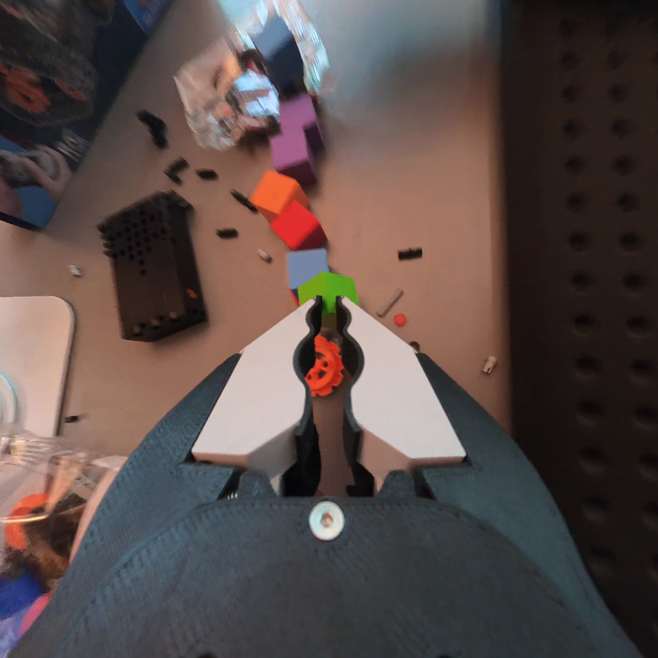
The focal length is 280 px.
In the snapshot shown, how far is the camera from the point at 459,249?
18.3 cm

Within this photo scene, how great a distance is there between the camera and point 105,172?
26.7cm

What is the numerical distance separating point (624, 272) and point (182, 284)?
0.878 feet

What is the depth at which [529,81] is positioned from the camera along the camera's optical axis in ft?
0.55

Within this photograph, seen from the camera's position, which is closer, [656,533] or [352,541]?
[352,541]

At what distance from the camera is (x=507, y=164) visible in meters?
0.17

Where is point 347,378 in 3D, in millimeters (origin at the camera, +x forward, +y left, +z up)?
(187, -13, -34)

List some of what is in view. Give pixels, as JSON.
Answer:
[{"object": "orange gear", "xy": [322, 368]}]

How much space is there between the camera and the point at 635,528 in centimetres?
12.8

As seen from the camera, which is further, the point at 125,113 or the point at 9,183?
the point at 125,113

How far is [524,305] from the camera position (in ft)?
0.51

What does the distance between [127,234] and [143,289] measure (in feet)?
0.17

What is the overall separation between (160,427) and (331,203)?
0.617 feet

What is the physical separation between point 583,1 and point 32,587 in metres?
0.53

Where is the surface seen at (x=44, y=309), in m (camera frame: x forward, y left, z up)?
(0.256, 0.263, 0.018)

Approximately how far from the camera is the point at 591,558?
5.12 inches

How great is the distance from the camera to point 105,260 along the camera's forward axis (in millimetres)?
252

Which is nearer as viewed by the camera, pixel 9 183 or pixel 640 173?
pixel 640 173
